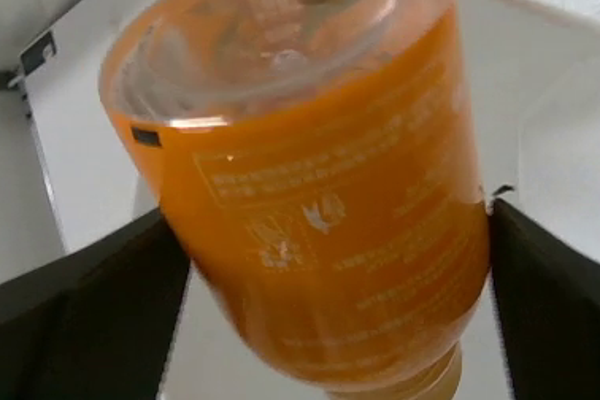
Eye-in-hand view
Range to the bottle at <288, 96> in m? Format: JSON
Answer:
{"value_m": 0.093}
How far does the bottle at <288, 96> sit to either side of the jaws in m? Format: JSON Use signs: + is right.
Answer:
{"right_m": -0.005}
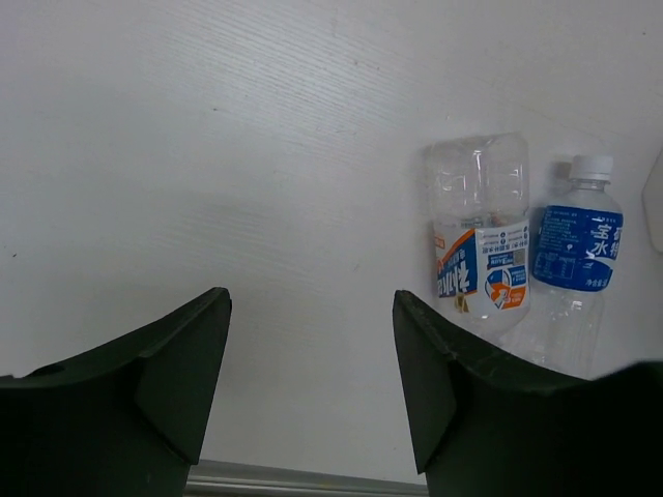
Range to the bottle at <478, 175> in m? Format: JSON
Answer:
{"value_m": 0.350}
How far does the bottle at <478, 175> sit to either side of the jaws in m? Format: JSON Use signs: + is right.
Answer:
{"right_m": 0.137}
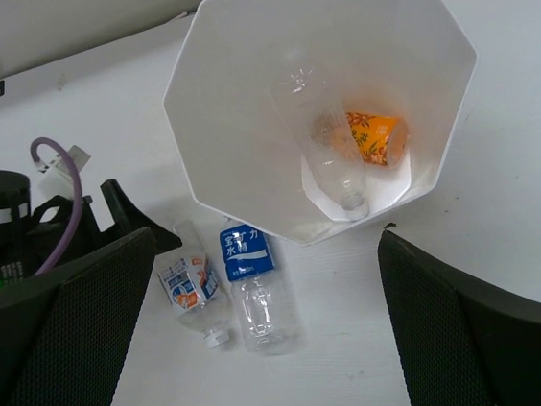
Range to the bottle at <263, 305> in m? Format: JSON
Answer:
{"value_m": 0.541}
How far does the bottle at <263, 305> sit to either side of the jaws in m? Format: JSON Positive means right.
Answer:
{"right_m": -0.021}
